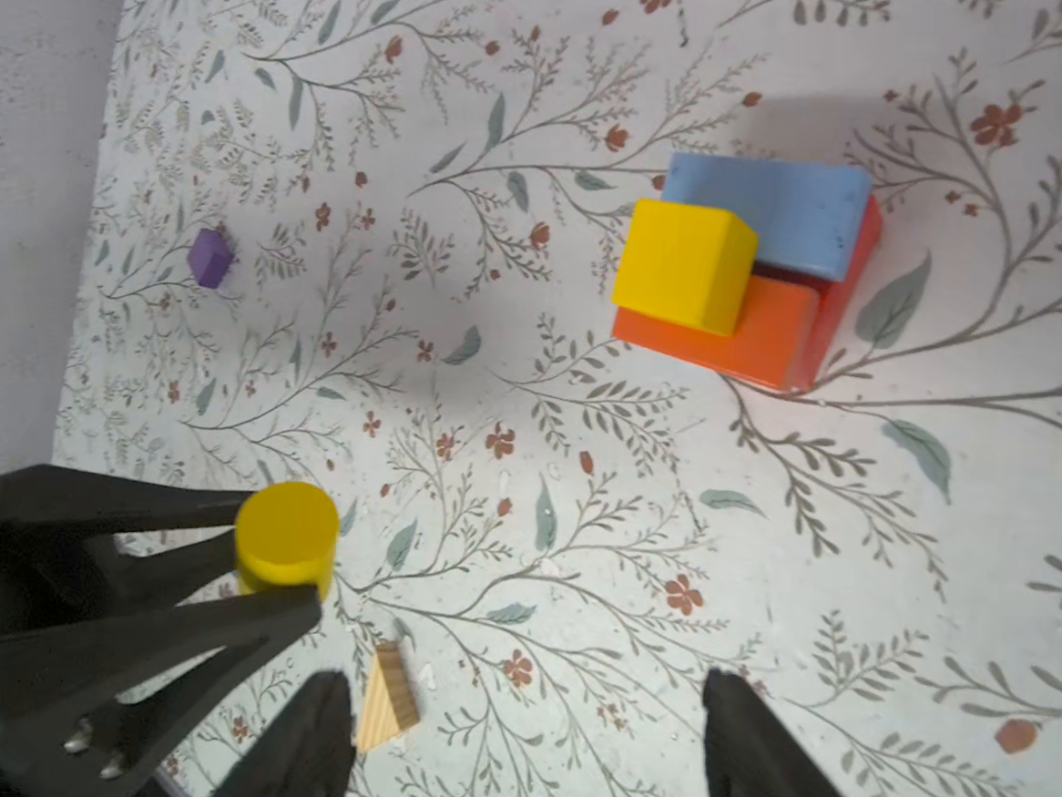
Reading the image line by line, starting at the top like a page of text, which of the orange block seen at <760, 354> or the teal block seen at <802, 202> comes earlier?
the teal block

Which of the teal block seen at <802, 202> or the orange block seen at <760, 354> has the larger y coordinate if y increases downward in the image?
the orange block

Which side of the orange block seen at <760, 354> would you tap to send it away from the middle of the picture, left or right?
left

